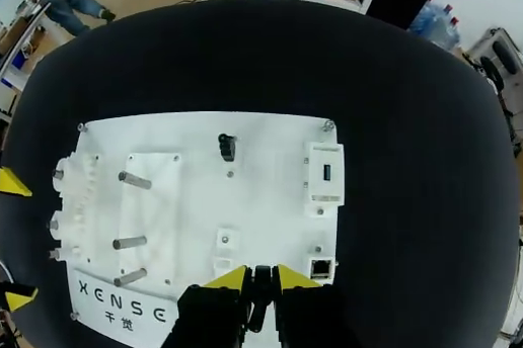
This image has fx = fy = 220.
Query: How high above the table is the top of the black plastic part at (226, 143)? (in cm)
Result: 4.9
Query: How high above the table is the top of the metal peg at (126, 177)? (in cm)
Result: 5.1
